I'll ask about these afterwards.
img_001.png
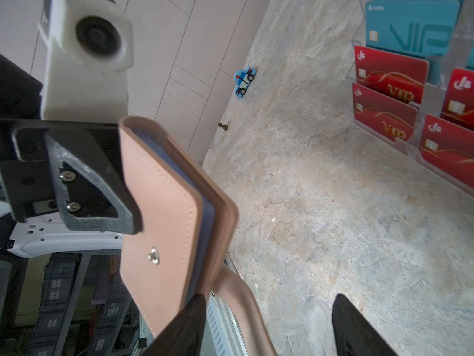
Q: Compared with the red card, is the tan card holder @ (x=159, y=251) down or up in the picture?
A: down
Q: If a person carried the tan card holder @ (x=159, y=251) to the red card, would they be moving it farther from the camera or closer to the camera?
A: farther
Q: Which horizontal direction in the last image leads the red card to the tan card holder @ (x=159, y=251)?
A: left
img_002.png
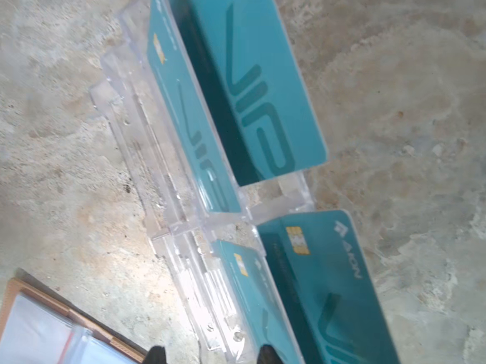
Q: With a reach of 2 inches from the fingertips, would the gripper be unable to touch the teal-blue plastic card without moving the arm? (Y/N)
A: Y
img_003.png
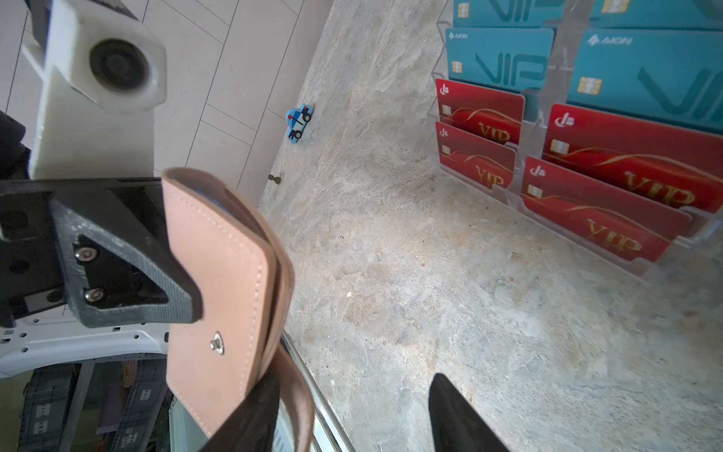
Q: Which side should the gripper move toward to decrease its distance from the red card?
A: right
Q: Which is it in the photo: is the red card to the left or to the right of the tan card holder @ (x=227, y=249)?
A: right
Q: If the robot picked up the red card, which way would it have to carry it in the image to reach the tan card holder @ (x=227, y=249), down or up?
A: down
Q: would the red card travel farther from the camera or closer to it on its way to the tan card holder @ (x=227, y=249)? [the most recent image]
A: closer
